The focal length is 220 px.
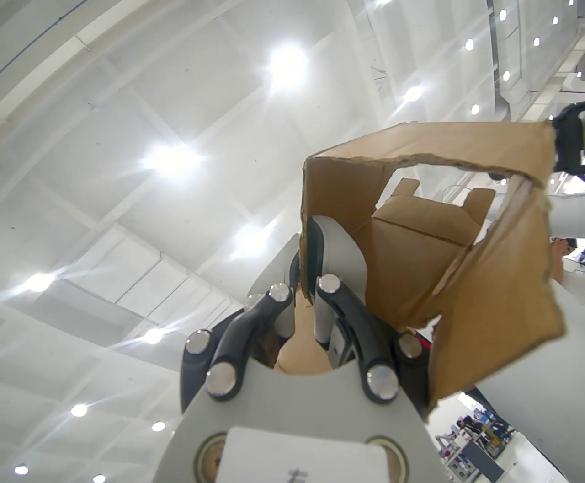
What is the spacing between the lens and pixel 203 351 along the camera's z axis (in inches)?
2.63

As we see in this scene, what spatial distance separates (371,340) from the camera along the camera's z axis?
6.3cm

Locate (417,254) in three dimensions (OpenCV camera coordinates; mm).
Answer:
(94, 18, 172)

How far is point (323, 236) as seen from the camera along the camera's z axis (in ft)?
0.34

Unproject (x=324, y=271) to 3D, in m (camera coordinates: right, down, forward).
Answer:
(0.011, 0.016, 0.092)

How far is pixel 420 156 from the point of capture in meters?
0.09

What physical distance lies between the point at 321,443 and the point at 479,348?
5.6cm

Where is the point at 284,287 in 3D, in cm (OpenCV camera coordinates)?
(-0.5, 2.2, 8.7)

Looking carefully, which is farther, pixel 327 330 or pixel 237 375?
pixel 327 330

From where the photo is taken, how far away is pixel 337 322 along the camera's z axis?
0.253 ft

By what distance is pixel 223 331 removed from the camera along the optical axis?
0.07m

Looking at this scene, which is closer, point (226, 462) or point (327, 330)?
point (226, 462)

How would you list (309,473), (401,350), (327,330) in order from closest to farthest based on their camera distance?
(309,473) < (401,350) < (327,330)

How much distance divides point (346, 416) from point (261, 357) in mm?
33

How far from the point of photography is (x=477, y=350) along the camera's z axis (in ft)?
0.21

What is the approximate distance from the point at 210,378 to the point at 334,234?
7.3 centimetres

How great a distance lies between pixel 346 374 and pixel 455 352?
0.136ft

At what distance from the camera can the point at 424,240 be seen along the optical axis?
17.8 cm

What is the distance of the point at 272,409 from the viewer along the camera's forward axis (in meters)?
0.05

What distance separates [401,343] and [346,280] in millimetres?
31

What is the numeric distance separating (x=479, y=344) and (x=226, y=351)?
0.08m

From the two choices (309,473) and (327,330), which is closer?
(309,473)

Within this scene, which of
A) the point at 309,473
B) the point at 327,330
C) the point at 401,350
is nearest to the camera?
the point at 309,473
